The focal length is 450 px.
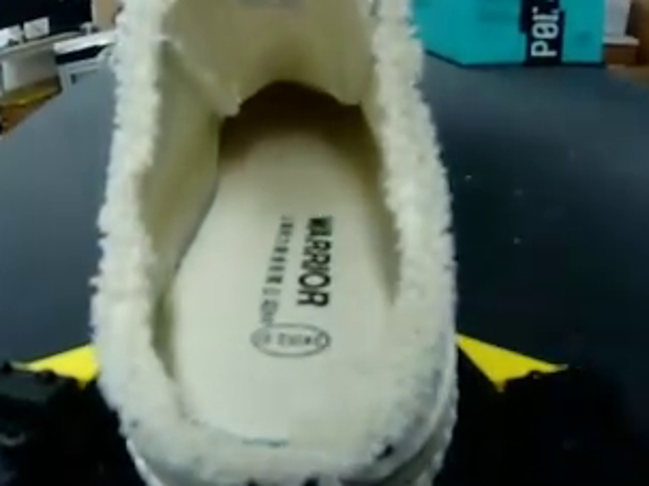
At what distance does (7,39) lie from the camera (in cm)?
246.6

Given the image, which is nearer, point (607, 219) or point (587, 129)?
point (607, 219)

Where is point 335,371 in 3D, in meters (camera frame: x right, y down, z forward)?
(0.003, 0.027, 0.092)

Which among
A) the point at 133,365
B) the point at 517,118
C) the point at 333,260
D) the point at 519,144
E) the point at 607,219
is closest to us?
the point at 133,365

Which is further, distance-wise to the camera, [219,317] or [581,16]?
[581,16]

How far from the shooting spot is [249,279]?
0.118m

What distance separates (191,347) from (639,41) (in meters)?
2.369

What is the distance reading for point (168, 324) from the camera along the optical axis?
101 mm

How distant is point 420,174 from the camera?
9.0 cm

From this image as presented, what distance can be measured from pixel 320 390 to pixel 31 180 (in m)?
0.255

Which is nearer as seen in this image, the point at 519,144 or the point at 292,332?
the point at 292,332

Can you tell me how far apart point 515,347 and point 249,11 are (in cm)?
13.6

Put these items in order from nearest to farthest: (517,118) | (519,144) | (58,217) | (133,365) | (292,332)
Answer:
(133,365) < (292,332) < (58,217) < (519,144) < (517,118)

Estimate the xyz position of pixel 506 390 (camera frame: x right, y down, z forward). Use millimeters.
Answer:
(35, 29, 78)

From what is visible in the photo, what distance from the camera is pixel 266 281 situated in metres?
0.118

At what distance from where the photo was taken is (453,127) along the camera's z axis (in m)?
0.284

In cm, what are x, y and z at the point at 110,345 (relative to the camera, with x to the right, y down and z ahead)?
(-3.6, 1.9, 6.9)

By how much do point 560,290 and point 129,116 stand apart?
0.146 meters

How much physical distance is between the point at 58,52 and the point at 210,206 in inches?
57.51

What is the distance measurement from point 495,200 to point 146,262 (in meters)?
0.165

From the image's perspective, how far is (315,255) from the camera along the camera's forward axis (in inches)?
4.92

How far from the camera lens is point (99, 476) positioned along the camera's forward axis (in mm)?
79

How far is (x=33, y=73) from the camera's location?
2.720 meters
